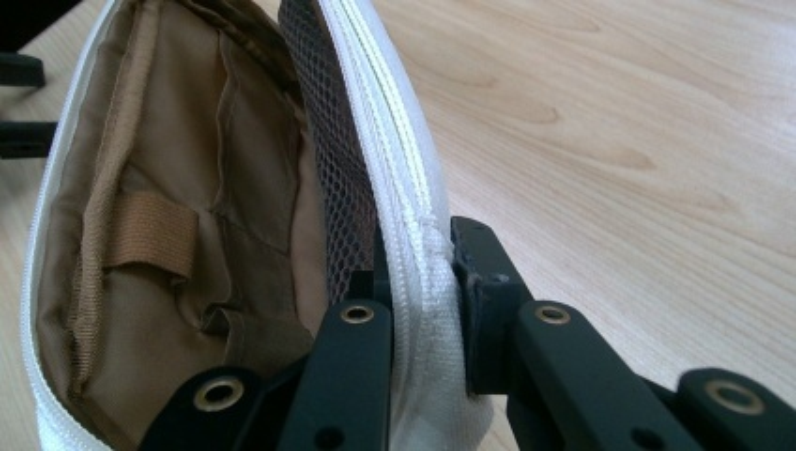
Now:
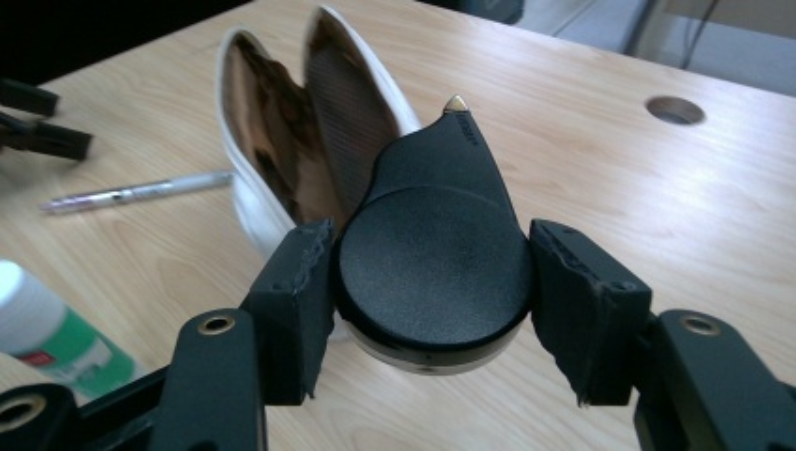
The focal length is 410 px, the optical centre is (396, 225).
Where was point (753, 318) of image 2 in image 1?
out of view
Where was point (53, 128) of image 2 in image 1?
[16, 129]
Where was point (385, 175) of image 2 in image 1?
moved
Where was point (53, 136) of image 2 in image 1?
[18, 138]
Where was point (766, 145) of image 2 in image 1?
out of view
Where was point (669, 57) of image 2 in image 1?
out of view
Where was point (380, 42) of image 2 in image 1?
out of view
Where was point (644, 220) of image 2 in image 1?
out of view
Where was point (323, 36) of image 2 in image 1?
out of view
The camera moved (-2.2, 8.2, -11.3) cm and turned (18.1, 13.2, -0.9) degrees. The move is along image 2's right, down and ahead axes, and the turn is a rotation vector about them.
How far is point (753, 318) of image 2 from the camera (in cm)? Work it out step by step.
Same point in image 1: out of view, so can't triangulate
Depth ≈ 23.3 cm
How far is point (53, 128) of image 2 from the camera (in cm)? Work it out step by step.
Same point in image 1: (16, 129)
Lens distortion: small
With the camera's turn undone = (16, 129) rotated by (-18.1, -13.2, 0.9) degrees = (-192, 244)
Shift in x = -192 − 53 = -245 px
Pixels from centre = -192 − 396 = -588 px
Depth = (focal length × move right − pixels from centre × move ahead) ÷ shift = (410 × (-2.2) − (-588) × (-11.3)) ÷ (-245) = (-902 − 6644.4) ÷ (-245) = -7546.4 ÷ (-245) = 30.8 cm
